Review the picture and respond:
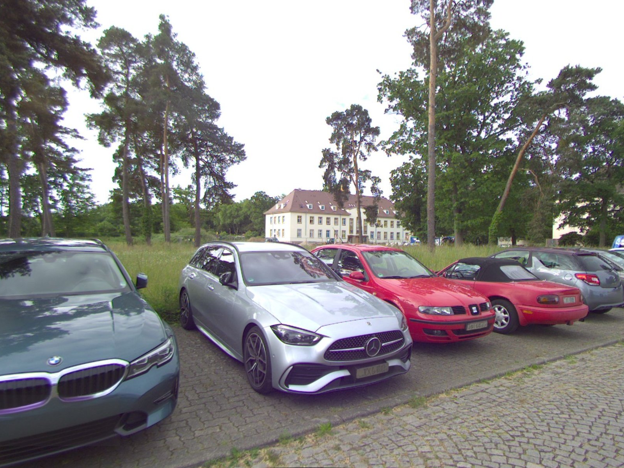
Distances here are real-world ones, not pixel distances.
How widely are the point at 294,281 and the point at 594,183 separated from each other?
5186 cm

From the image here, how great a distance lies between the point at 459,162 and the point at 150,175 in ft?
132

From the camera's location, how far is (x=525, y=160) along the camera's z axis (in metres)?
43.5

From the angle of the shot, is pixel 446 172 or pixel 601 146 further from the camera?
pixel 601 146

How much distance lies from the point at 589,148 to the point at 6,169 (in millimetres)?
59345

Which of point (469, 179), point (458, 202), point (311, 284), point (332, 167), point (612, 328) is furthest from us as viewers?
point (332, 167)

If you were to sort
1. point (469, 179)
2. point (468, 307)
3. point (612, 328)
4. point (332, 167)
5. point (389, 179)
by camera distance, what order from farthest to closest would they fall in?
point (389, 179), point (332, 167), point (469, 179), point (612, 328), point (468, 307)

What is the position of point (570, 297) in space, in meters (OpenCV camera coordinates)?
(4.40, 1.04, 6.54)

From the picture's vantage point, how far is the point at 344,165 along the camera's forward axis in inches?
2408

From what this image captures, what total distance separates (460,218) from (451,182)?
4.95m

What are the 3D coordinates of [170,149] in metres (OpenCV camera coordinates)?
(-15.55, -8.93, 42.09)

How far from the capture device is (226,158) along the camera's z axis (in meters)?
49.8

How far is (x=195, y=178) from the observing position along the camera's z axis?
145ft

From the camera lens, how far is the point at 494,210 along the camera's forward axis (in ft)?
145

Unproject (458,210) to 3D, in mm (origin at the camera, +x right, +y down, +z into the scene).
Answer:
(18287, -2888, 48238)

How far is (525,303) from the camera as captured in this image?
638 centimetres

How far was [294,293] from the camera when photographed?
432 centimetres

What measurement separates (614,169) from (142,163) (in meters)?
63.0

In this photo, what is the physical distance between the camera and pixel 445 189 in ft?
166

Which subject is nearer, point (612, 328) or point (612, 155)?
point (612, 328)

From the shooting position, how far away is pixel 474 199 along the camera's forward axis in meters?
48.4

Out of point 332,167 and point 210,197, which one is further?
point 332,167

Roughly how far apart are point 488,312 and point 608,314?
503cm
